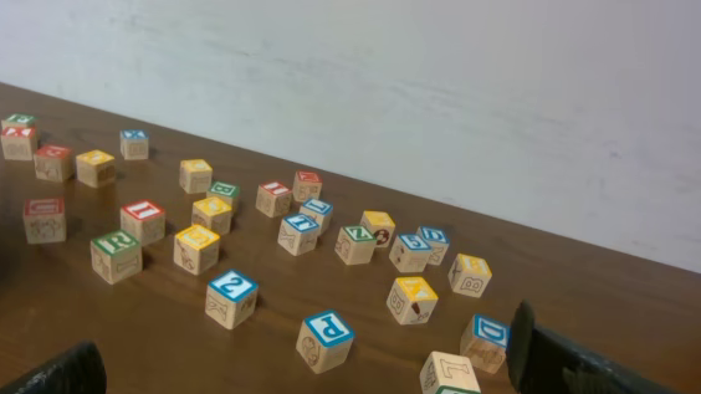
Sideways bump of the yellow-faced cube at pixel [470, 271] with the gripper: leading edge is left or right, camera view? Right.
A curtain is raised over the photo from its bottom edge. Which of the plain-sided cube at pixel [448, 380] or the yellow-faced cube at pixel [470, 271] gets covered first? The plain-sided cube.
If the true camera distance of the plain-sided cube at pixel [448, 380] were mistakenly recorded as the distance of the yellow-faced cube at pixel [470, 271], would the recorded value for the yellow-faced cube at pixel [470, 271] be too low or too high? Too low.
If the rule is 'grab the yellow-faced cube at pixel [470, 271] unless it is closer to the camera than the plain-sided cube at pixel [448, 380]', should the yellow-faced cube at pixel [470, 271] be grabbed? Yes.
